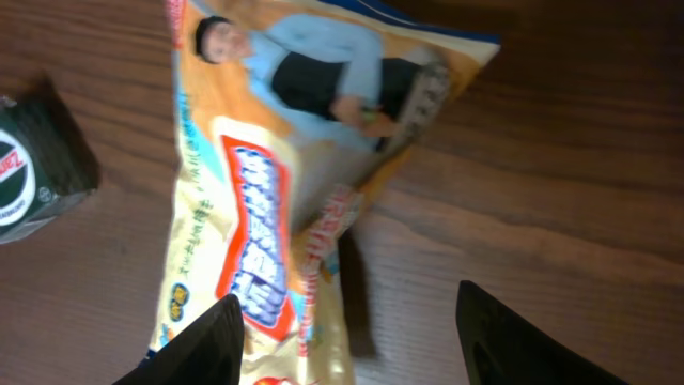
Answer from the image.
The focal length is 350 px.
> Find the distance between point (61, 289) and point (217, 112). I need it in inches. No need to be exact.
7 inches
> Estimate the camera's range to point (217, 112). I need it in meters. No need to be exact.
0.13 meters
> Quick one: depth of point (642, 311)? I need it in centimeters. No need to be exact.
17 centimeters
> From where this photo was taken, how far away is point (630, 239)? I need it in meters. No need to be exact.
0.17 meters
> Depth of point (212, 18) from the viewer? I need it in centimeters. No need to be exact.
12 centimeters
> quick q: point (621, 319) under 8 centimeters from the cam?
no
